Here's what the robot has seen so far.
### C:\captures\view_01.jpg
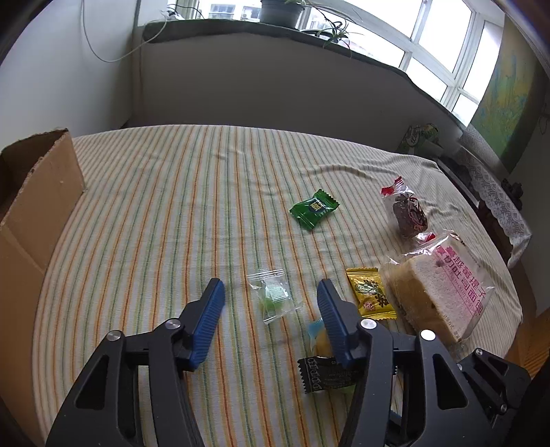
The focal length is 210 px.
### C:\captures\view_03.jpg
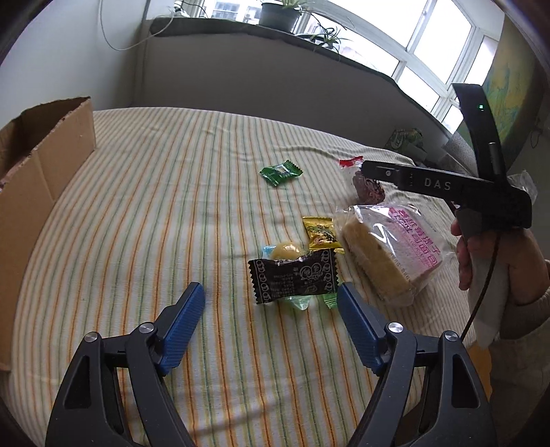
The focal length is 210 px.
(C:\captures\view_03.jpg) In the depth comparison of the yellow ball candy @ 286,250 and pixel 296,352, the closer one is pixel 296,352.
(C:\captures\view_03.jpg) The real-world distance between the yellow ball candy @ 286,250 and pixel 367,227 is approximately 7 centimetres.
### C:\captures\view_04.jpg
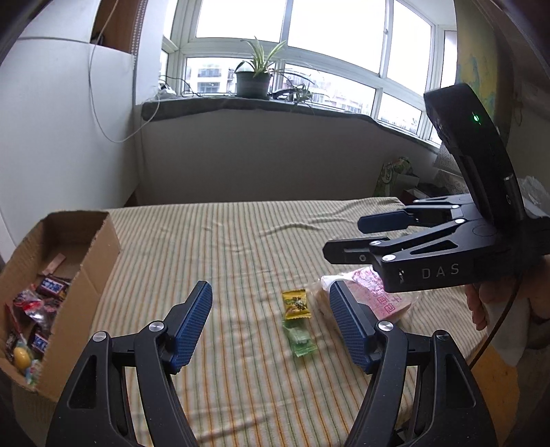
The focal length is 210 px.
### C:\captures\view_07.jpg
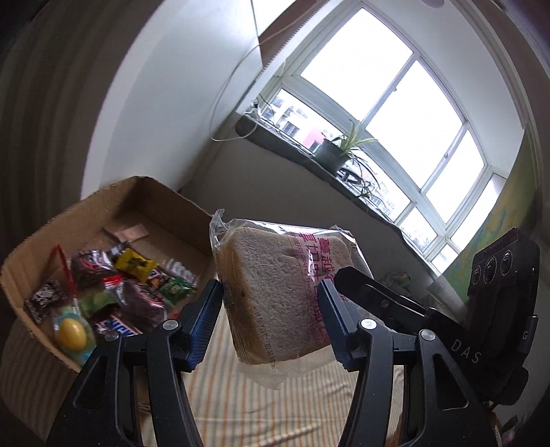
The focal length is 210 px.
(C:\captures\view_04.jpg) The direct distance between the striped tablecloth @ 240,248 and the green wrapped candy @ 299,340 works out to 15 centimetres.
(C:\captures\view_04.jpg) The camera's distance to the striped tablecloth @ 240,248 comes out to 29 centimetres.
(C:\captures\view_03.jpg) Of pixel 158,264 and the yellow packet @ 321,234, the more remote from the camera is the yellow packet @ 321,234.
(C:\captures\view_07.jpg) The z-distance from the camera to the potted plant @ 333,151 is 80 centimetres.
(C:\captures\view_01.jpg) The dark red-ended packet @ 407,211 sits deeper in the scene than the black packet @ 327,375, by 10 centimetres.
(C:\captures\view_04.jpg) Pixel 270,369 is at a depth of 16 centimetres.
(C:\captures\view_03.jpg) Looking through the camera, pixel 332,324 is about 13 centimetres away.
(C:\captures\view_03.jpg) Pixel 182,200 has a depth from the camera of 16 centimetres.
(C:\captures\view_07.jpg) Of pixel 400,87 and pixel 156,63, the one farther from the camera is pixel 400,87.
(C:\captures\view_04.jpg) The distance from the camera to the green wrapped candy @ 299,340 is 19 centimetres.
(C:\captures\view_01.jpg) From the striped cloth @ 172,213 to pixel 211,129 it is 14 centimetres.
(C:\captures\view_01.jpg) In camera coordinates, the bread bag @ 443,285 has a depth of 11 centimetres.
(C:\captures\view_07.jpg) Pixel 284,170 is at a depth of 77 centimetres.
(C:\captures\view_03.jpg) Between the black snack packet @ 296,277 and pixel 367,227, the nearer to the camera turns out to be the black snack packet @ 296,277.
